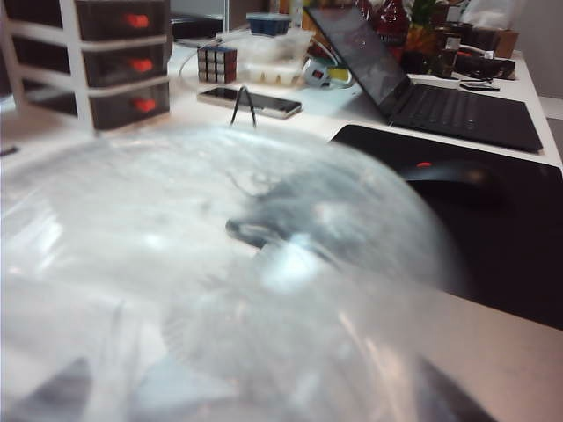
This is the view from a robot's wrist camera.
Prompt: Estimate how far the point at (77, 192) lies from the point at (131, 233) in the physical scene. Report lengths in metres.
Response: 0.095 metres.

Prompt: How far is the point at (402, 353) from where the picture was taken? Report lengths in metres.
Response: 0.212 metres.

Prompt: Depth reading at the point at (149, 222)? Report lengths in metres.
Response: 0.329 metres.

Prompt: What's the range from the camera to the point at (18, 68)? Report lengths in metres.
Response: 0.504 metres.

Prompt: Check whether the point at (435, 300) lies at a greater depth than the point at (131, 233). Answer yes or no.
Response: No.

Prompt: Looking at this photo, what's the depth of the point at (77, 192)? Report lengths in metres.
Response: 0.368 metres.

Prompt: Depth to the point at (278, 155), please. Report lengths in metres.
Response: 0.474 metres.

Prompt: Estimate how far the point at (278, 155) lies from the point at (18, 68) in the physical scene. Report lengths in metres.
Response: 0.349 metres.

